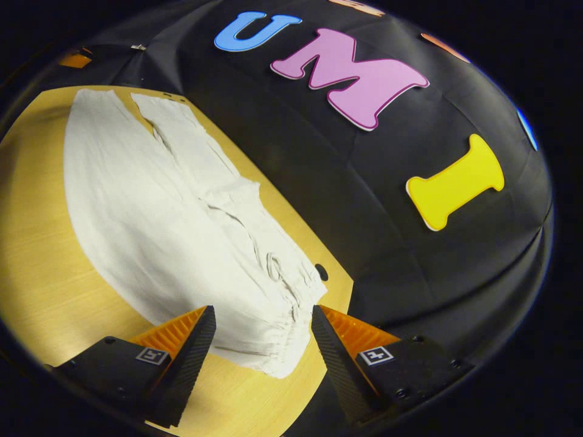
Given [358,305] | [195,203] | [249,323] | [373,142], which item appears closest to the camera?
[249,323]

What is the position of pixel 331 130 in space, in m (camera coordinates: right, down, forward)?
(0.113, -0.260, 0.455)

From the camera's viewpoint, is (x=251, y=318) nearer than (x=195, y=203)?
Yes

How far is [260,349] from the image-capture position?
193 mm

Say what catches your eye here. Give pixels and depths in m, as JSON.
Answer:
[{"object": "gathered waist", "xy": [286, 309], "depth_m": 0.291}]

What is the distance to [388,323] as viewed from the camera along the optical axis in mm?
541

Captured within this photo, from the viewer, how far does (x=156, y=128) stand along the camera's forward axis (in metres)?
0.37

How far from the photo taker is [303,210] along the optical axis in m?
0.60

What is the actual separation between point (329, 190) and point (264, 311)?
15.33 inches

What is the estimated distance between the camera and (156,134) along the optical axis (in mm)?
363

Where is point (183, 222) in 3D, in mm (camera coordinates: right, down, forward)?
(-160, 6, 258)

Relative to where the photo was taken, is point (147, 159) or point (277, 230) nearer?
point (147, 159)

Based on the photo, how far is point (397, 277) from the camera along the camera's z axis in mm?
501

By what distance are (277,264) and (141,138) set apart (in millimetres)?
442

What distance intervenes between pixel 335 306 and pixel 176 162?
0.55 m

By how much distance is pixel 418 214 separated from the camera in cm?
42.6

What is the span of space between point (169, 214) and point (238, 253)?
0.13m

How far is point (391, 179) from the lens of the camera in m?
0.43
